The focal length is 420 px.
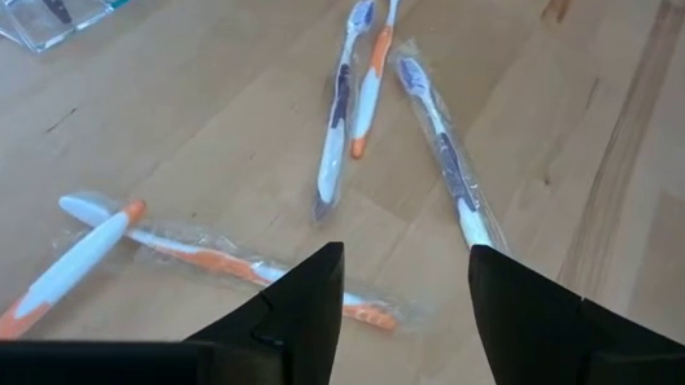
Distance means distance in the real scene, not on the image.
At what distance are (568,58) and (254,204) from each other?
0.950 ft

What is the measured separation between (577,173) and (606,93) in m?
0.093

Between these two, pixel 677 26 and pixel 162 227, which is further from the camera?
pixel 677 26

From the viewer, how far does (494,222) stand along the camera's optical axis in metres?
0.267

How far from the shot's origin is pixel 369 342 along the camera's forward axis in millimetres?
226

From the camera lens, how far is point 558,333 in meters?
0.062

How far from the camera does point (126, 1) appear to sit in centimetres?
31.2

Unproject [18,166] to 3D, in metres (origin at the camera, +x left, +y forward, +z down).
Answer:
(0.184, 0.248, -0.015)

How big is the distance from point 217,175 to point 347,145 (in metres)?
0.084

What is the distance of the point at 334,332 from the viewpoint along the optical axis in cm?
9.1

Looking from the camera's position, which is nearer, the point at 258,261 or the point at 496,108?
the point at 258,261

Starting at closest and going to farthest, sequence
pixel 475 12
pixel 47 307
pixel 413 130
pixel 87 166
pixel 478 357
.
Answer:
pixel 47 307, pixel 478 357, pixel 87 166, pixel 413 130, pixel 475 12

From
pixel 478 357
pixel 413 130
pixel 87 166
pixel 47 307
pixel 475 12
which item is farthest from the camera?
pixel 475 12

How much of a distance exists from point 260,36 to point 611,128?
0.921ft

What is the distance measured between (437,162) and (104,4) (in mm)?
262

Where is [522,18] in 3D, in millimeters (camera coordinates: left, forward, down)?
(-160, 361, -155)

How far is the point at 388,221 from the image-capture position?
259 millimetres

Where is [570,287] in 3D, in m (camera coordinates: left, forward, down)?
(-0.143, 0.255, 0.059)

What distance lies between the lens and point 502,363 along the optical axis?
0.083 metres

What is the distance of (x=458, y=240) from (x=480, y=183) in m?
0.046

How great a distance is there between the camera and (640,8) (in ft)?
1.289

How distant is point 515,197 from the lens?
0.911ft

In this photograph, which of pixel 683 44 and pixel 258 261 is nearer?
pixel 258 261
